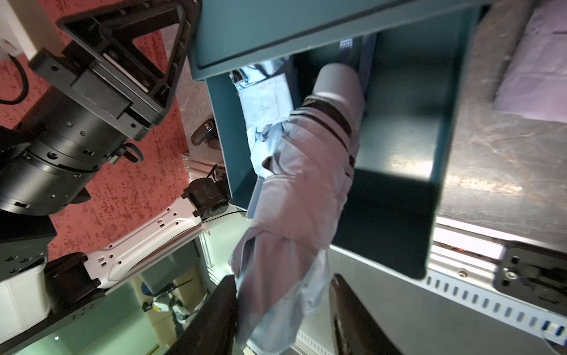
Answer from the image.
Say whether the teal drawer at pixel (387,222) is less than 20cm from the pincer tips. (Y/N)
Y.
